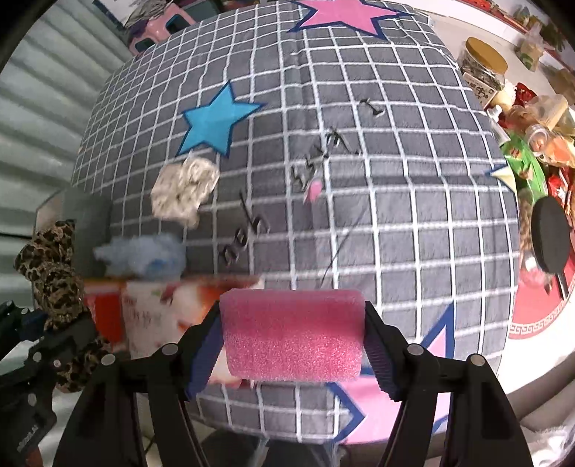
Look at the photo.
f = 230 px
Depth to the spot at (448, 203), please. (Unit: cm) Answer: approx. 19.5 centimetres
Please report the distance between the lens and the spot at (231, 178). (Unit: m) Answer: approx. 0.249 metres
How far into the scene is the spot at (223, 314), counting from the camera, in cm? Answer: approx. 10.3 centimetres
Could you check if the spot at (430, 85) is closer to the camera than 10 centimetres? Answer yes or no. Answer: no
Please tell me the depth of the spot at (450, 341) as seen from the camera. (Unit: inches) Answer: approx. 6.9 inches
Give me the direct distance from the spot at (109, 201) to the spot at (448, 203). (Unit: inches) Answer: approx. 18.5 inches
